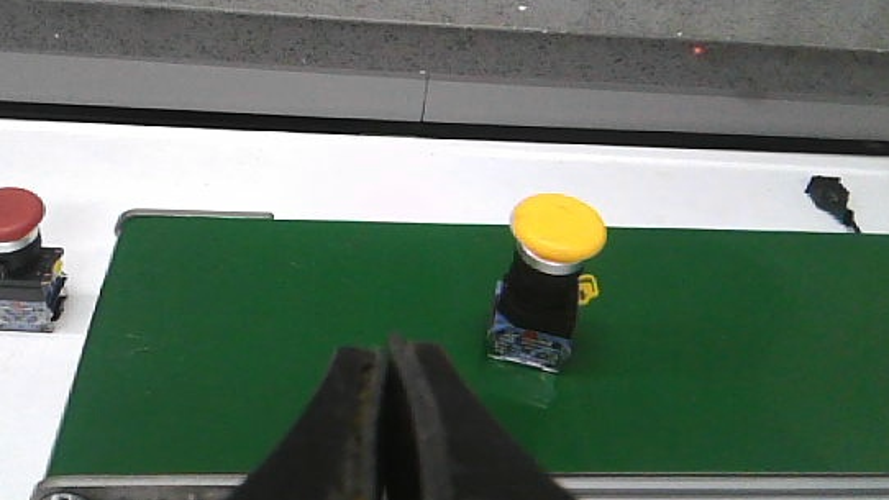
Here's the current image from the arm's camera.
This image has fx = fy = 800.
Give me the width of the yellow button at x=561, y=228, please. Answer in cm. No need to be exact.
4 cm.

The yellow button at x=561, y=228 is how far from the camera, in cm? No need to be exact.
32 cm.

